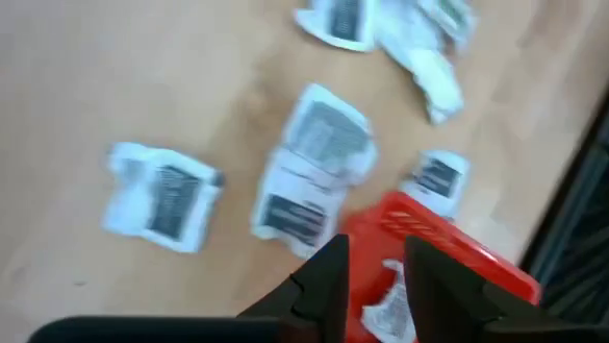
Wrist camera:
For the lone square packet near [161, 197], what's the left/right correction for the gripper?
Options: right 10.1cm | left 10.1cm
left 10.1cm
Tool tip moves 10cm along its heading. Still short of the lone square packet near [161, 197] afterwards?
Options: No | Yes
No
